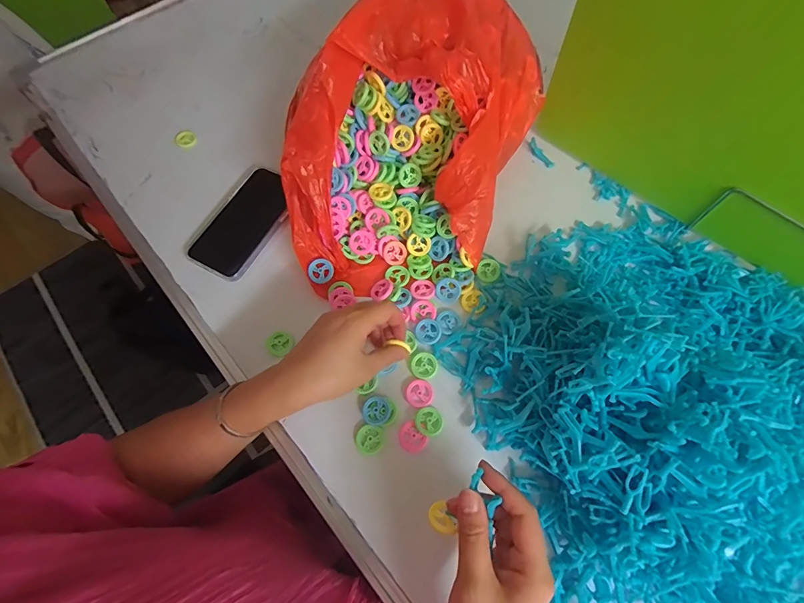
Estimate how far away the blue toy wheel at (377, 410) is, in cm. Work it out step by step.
Endpoints: (361, 410), (394, 410)
Real size ≈ 3.5 cm
Size in pixels = 394 - 361 = 33 px
Focal length ≈ 380 px
Distance from the camera = focal length · real size / size in pixels = 380 · 3.5 / 33 = 40.3 cm
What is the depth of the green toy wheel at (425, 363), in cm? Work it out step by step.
Endpoints: (409, 365), (438, 365)
Real size ≈ 3.2 cm
Size in pixels = 438 - 409 = 29 px
Distance from the camera = focal length · real size / size in pixels = 380 · 3.2 / 29 = 41.9 cm
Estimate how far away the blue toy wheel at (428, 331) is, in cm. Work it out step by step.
Endpoints: (414, 332), (442, 332)
Real size ≈ 3.2 cm
Size in pixels = 442 - 414 = 28 px
Distance from the camera = focal length · real size / size in pixels = 380 · 3.2 / 28 = 43.4 cm
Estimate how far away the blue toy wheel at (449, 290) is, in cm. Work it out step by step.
Endpoints: (435, 290), (461, 290)
Real size ≈ 3.1 cm
Size in pixels = 461 - 435 = 26 px
Distance from the camera = focal length · real size / size in pixels = 380 · 3.1 / 26 = 45.3 cm
